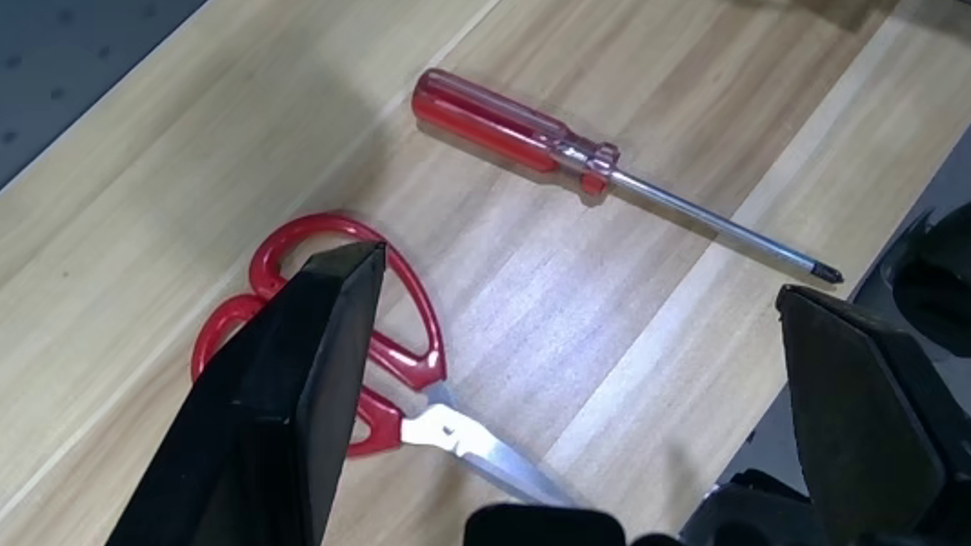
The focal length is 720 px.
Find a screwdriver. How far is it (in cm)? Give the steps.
Location: (462, 108)
Edges: (415, 87), (841, 275)
Apparent span = sqrt((841 - 415)**2 + (275 - 87)**2) = 466 px
True span ~ 17.9 cm
Depth = focal length * true span / apparent span = 720 * 17.9 / 466 = 27.7 cm
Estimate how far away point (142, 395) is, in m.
0.278
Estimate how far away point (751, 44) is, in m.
0.293
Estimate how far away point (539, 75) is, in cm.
30.0
